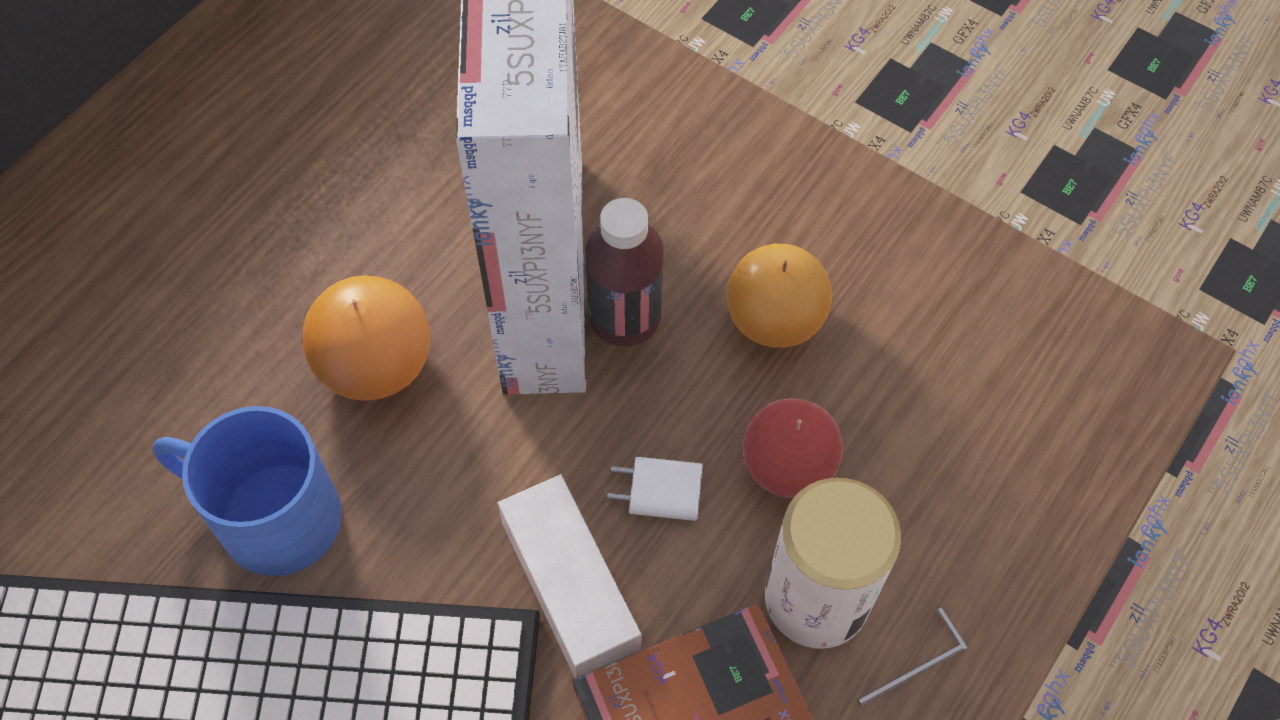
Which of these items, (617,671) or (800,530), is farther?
(617,671)

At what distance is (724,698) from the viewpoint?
0.811 meters

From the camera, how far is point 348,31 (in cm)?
108.4

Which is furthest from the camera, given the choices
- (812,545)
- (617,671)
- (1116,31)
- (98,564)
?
(1116,31)

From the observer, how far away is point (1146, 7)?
225.4cm

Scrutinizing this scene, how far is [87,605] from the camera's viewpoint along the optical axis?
0.842m

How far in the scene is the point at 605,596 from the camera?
2.709 ft

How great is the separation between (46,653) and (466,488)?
0.894ft

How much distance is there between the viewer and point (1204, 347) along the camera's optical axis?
95.3cm

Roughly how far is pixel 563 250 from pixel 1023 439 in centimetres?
35.4

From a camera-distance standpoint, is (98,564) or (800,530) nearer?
(800,530)

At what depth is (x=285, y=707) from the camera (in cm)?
81.4

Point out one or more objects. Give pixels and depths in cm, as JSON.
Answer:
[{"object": "block", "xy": [569, 577], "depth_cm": 83.1}, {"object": "hex key", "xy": [923, 666], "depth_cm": 84.1}]

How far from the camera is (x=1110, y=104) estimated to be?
7.078 ft

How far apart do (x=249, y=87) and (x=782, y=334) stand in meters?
0.466

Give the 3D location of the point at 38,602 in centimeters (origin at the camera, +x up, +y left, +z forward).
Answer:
(-15.0, 37.2, 84.3)

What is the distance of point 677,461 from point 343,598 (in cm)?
23.0

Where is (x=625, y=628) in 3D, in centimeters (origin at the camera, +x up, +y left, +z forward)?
(-16.1, 0.9, 81.6)
